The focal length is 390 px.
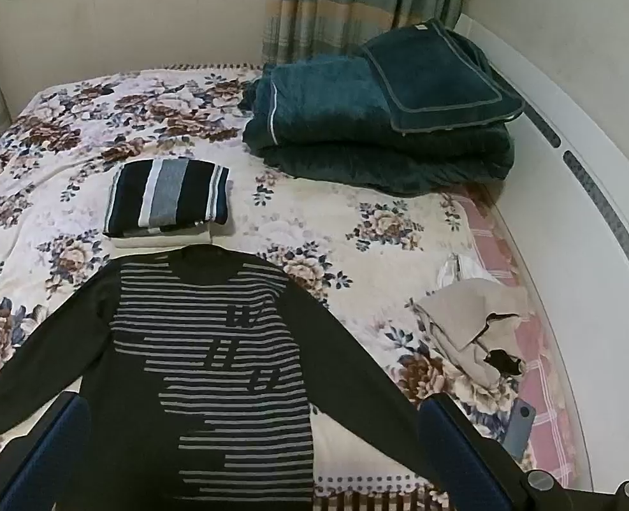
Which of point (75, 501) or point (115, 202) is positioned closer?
point (75, 501)

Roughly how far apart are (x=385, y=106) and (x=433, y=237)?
382mm

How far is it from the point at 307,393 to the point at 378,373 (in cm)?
15.6

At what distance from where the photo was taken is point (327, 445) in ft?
2.156

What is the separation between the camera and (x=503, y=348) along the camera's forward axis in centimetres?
83.2

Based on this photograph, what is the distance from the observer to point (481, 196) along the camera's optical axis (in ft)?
4.148

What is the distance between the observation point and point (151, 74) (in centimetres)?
141.8

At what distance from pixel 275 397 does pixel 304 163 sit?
0.670 m

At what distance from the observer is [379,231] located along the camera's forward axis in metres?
1.047

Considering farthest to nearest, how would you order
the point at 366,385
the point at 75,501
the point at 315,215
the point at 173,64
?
the point at 173,64
the point at 315,215
the point at 366,385
the point at 75,501

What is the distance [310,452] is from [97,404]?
0.409m

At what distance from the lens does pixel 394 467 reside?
0.644m

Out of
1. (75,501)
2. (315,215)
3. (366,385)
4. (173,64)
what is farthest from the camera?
(173,64)

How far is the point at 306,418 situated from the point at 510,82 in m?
1.276

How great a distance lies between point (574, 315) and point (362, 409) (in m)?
0.650

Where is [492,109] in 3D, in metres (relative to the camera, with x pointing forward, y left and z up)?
(0.928, -0.488, 0.392)

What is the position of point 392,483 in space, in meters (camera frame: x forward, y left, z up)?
(0.622, -0.158, -0.410)

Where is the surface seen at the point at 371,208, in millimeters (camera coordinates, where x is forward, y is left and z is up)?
(1095, -163, 132)

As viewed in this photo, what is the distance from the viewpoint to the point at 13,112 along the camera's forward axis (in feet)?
5.304

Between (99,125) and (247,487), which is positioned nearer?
(247,487)

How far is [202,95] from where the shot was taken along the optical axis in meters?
1.333

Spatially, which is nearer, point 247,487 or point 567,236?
point 247,487

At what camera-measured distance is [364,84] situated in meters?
1.078
